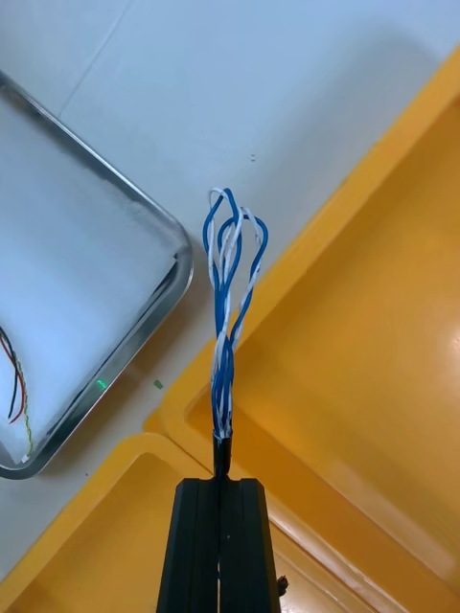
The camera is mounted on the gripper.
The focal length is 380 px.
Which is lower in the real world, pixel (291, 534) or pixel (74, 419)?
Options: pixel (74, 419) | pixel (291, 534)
pixel (74, 419)

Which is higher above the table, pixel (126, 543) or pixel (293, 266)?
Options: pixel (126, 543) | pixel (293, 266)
pixel (293, 266)

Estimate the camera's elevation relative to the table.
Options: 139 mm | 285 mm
285 mm

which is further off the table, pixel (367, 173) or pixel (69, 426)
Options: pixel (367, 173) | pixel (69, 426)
pixel (367, 173)

